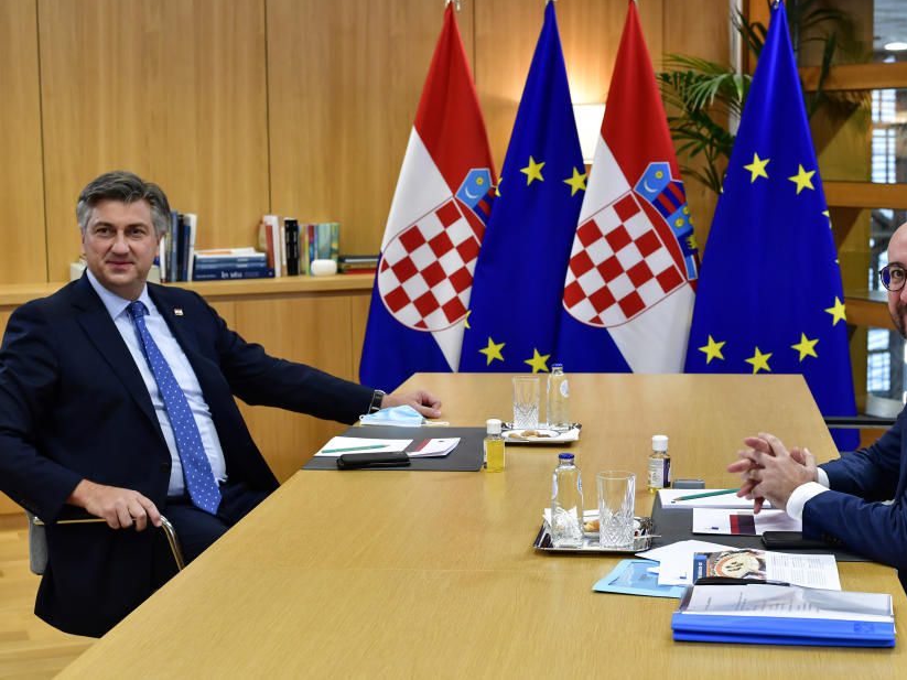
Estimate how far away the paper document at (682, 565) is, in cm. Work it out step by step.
Opposite edges: (654, 572), (735, 548)
Physical size ≈ 13.9 cm
Size in the image = sqrt((735 - 654)^2 + (572 - 548)^2) = 84 px
Focal length ≈ 1080 px
Depth = focal length * physical size / size in the image = 1080 * 13.9 / 84 = 178.7 cm
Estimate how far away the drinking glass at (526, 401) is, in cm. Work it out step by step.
Opposite edges: (526, 375), (527, 429)
Physical size ≈ 13.6 cm
Size in the image = sqrt((527 - 526)^2 + (429 - 375)^2) = 54 px
Depth = focal length * physical size / size in the image = 1080 * 13.6 / 54 = 272.0 cm
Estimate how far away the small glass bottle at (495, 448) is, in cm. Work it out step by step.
Opposite edges: (494, 418), (494, 472)
Physical size ≈ 11.7 cm
Size in the image = 472 - 418 = 54 px
Depth = focal length * physical size / size in the image = 1080 * 11.7 / 54 = 234.0 cm
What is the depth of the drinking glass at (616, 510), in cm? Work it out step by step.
Opposite edges: (617, 471), (617, 549)
Physical size ≈ 13.6 cm
Size in the image = 549 - 471 = 78 px
Depth = focal length * physical size / size in the image = 1080 * 13.6 / 78 = 188.3 cm
